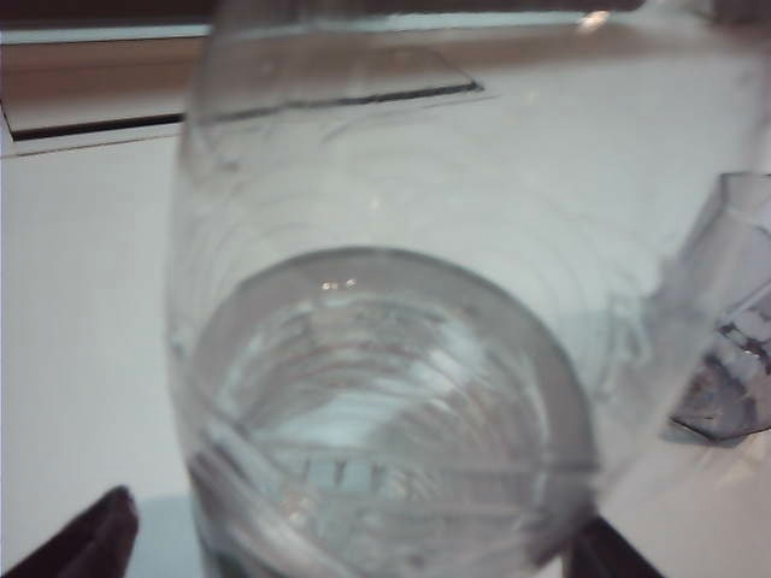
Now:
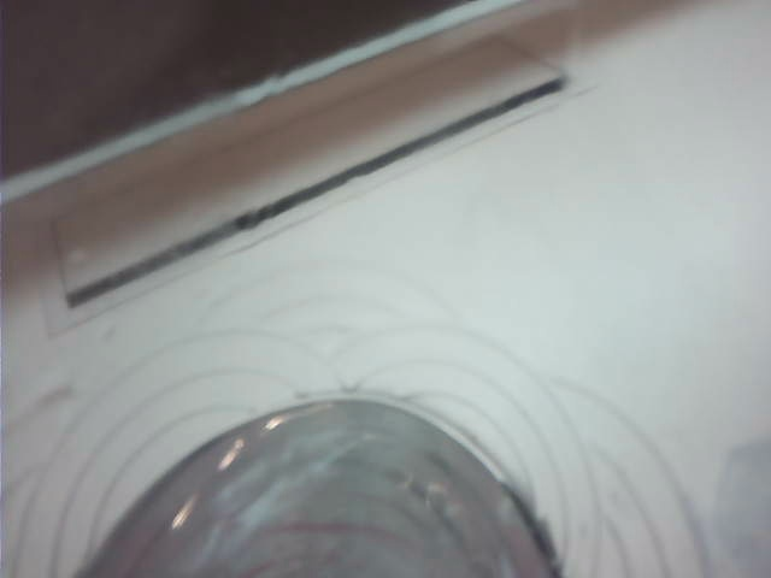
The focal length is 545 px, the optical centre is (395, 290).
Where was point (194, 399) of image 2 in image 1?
[151, 230]
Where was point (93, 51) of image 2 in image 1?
out of view
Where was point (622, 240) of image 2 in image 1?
[512, 190]
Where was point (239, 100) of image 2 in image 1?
[196, 28]
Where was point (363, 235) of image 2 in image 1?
[309, 148]
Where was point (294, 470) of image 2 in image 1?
[249, 285]
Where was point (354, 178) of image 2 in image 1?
[302, 109]
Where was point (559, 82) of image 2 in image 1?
[472, 86]
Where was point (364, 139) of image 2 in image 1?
[312, 84]
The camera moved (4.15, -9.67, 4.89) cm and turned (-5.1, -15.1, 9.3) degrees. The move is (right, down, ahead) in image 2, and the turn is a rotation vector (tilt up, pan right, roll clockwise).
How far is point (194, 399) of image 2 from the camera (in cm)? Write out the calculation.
In image 1: (151, 230)
Lens distortion: small
With the camera's turn undone = (151, 230) rotated by (5.1, 15.1, -9.3) degrees = (297, 213)
Parallax in y = 213 - 399 = -186 px
Pixels from centre = 213 - 290 = -77 px
Depth = (focal length * move down - pixels from centre * move ahead) / parallax = (545 * (-9.67) - (-77) * 4.89) / (-186) = (-5270.15 - (-376.53)) / (-186) = -4893.62 / (-186) = 26.3 cm
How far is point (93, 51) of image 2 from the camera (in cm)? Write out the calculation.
In image 1: out of view, so can't triangulate
Depth by eye: about 35.1 cm
